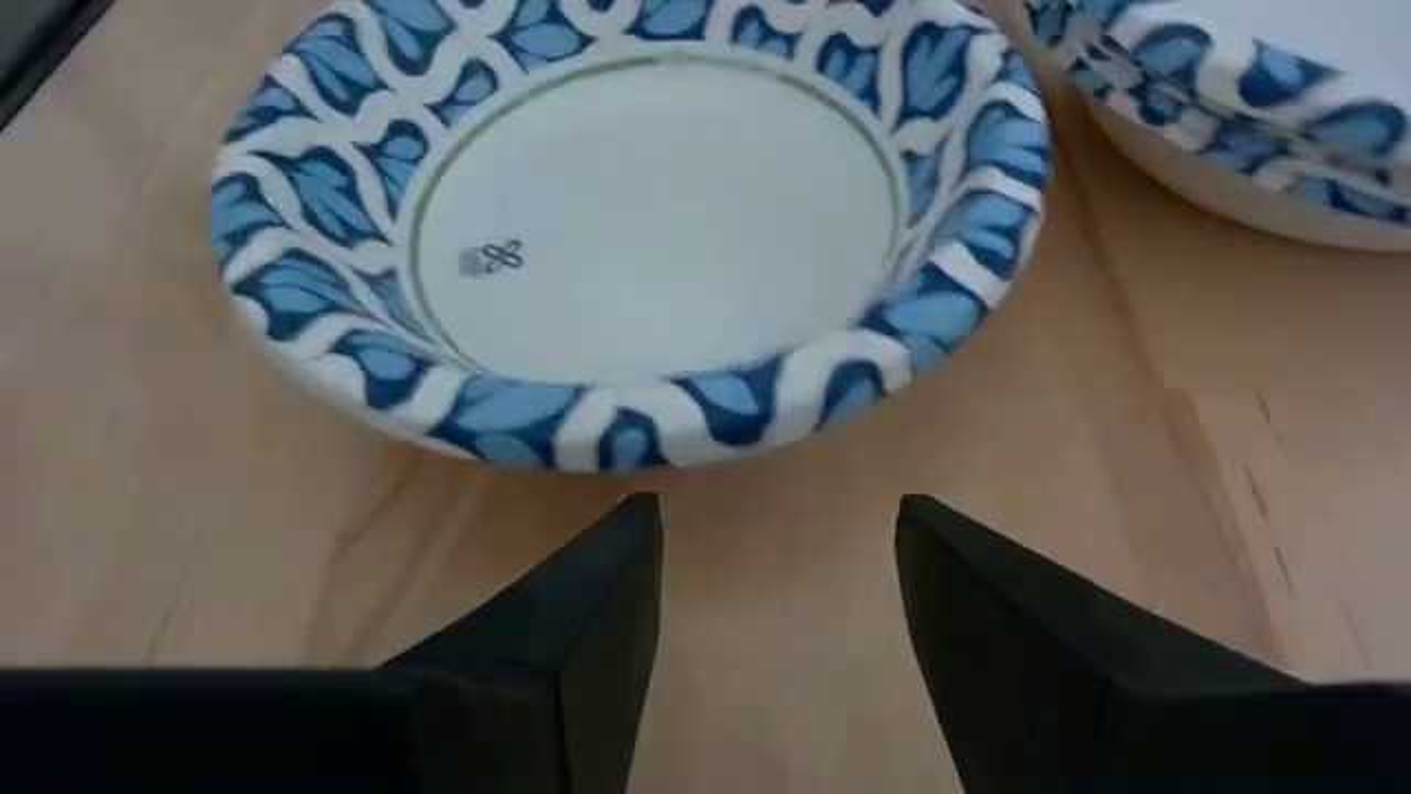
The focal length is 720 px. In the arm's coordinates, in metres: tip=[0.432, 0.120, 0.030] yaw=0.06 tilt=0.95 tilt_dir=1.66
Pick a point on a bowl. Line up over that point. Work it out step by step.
Bowl: at (629, 230)
Where the gripper would land: (770, 602)
Gap right in the image ≈ -0.032 m
Gap up in the image ≈ 0.097 m
Image right, in the arm's axes = (cos(yaw), sin(yaw)) = (cos(0.06), sin(0.06)) = (0.998, 0.060)
Image up, in the arm's axes = (-sin(yaw), cos(yaw)) = (-0.060, 0.998)
Move = gap right × image right + gap up × image up = -0.032 × (0.998, 0.060) + 0.097 × (-0.060, 0.998) = (-0.038, 0.095) m
Goal = tip + move = (0.432, 0.120) + (-0.038, 0.095) = (0.394, 0.215) m
Length of the move = √((-0.038)² + 0.095²) = 0.102 m
Already lined up (within 0.02 m)? 0.102 ≥ 0.02, so no
